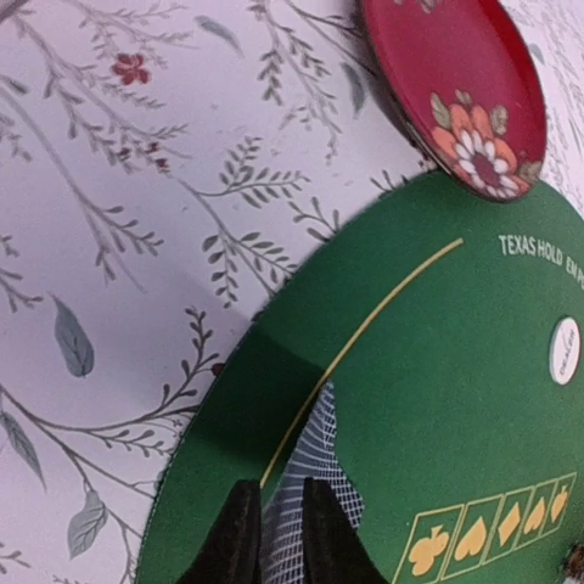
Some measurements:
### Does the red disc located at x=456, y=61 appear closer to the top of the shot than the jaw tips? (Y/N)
Y

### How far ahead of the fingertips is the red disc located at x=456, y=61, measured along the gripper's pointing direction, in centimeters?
16.5

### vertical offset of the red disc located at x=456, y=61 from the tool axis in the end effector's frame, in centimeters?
up 11.7

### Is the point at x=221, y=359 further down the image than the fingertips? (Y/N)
N

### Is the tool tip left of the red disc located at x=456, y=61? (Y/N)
Y

